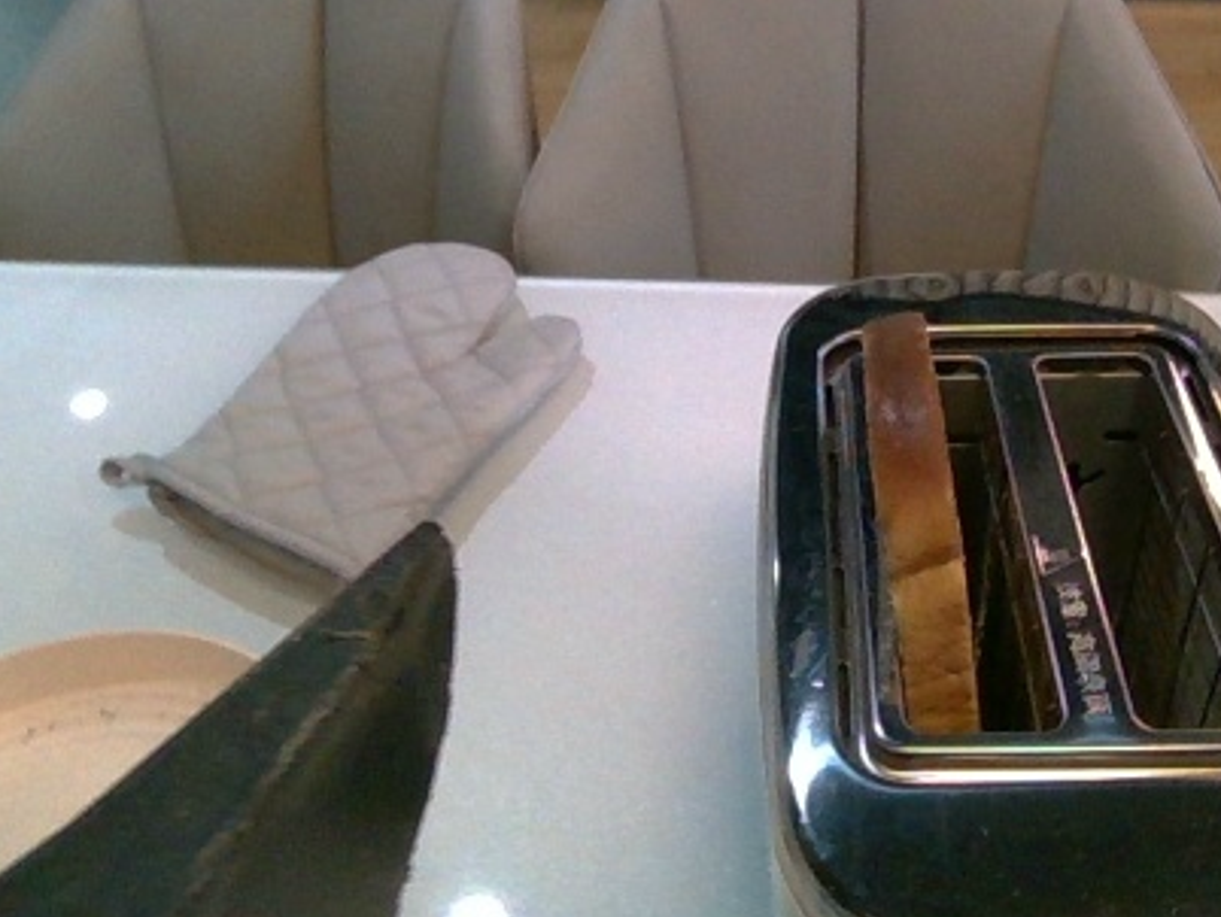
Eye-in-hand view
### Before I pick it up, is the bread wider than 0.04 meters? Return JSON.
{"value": false}

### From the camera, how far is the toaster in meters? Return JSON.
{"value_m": 0.250}

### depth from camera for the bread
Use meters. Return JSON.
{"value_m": 0.305}

